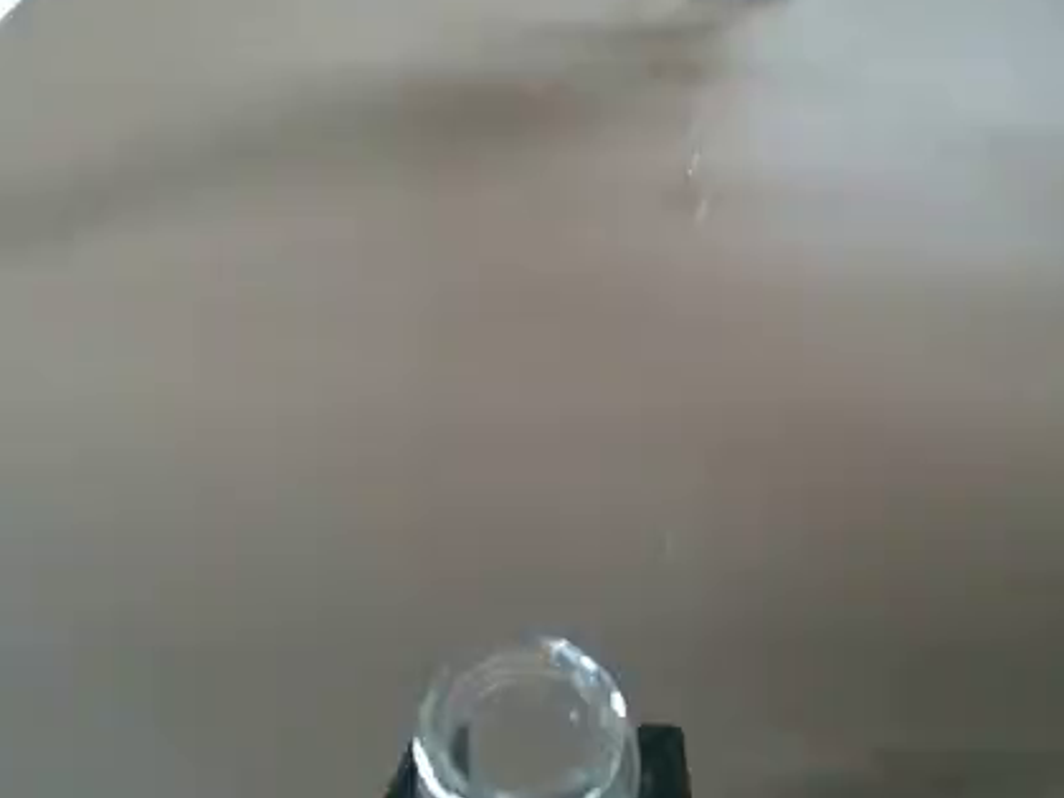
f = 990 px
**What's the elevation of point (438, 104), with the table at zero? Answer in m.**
0.000

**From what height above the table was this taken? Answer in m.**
0.217

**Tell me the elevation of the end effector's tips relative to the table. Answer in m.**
0.069

